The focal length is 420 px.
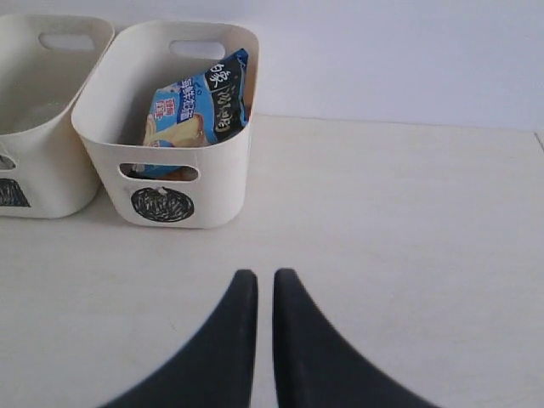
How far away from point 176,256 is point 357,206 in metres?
0.231

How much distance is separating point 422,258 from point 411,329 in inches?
3.52

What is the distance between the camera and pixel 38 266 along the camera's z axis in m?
0.461

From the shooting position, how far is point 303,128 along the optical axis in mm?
635

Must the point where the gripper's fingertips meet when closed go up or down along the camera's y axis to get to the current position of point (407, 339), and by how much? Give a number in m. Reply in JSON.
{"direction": "down", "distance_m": 0.120}

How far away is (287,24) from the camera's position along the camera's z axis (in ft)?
1.776

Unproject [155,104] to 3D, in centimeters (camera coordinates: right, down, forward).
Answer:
(-14.5, -10.2, 52.9)

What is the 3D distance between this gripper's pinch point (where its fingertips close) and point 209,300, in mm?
336

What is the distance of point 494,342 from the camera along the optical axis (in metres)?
0.417

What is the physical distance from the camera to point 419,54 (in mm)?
557

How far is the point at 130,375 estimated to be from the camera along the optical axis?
0.386m

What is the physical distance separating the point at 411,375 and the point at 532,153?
0.395 metres

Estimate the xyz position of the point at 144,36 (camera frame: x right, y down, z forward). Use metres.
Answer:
(-0.165, -0.195, 0.550)

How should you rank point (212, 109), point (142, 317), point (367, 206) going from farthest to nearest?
point (367, 206), point (212, 109), point (142, 317)

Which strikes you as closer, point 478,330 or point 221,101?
point 478,330

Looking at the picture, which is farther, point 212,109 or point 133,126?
point 133,126

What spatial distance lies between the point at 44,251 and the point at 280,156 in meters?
0.314

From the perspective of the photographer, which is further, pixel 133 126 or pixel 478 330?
pixel 133 126

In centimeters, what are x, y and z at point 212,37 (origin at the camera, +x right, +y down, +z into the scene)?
(-7.7, -19.7, 56.0)

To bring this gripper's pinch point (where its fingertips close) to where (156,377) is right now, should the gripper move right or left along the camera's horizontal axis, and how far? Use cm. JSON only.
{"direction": "left", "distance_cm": 1.7}

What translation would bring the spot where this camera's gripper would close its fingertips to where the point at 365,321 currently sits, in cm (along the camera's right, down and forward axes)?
(9.7, 10.6, 30.8)

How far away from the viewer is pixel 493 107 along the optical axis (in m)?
0.611

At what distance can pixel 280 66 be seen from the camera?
589 millimetres

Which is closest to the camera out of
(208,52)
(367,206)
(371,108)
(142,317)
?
(142,317)

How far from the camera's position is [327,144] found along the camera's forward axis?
61.1 centimetres

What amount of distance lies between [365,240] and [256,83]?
22.1cm

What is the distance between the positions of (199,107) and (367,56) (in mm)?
241
